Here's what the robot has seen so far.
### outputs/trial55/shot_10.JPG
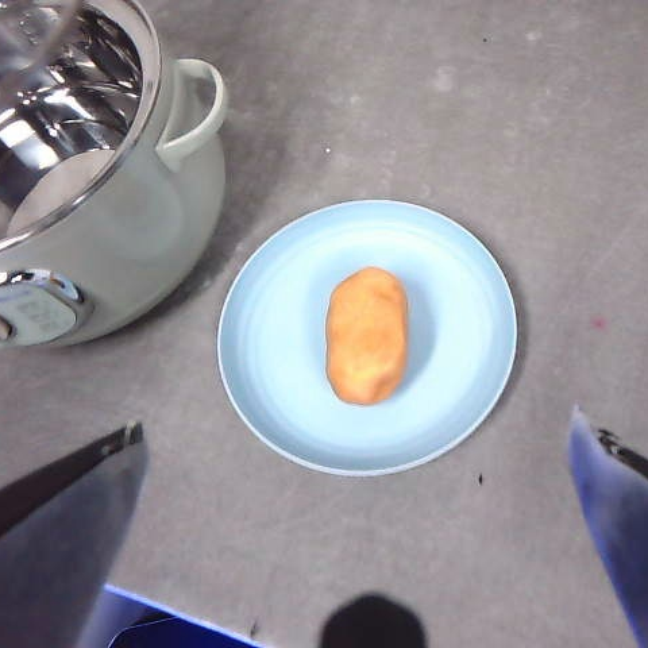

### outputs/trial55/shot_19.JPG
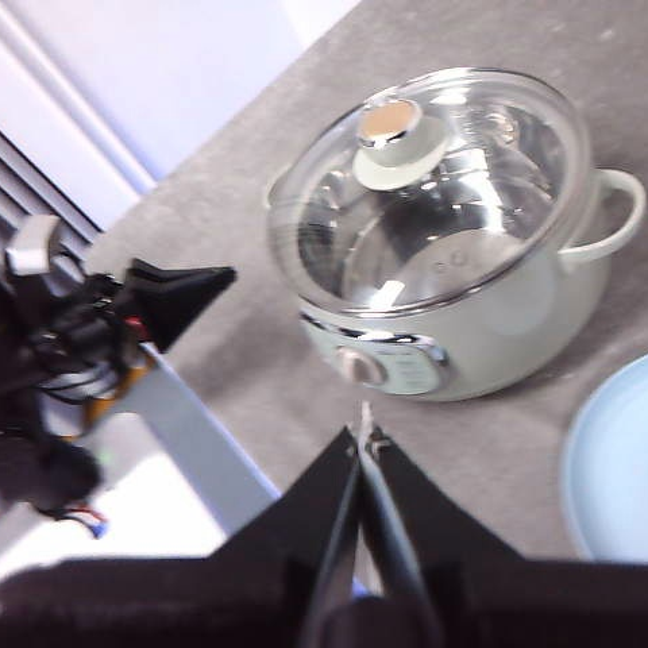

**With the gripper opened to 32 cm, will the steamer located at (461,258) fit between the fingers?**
Yes.

